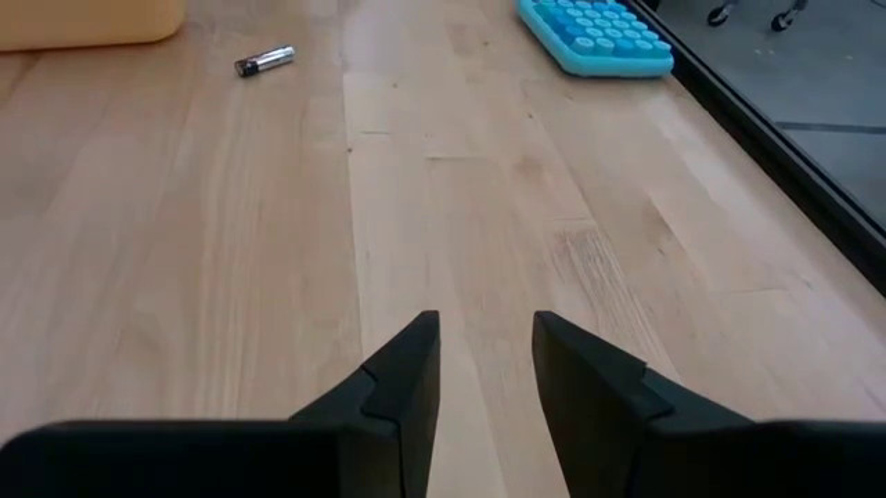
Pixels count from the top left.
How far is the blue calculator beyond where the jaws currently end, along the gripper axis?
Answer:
30.3 centimeters
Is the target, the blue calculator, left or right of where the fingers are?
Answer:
Right
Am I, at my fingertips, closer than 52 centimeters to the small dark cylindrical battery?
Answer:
Yep
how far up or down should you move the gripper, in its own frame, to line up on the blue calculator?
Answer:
Up: 8.6 centimeters
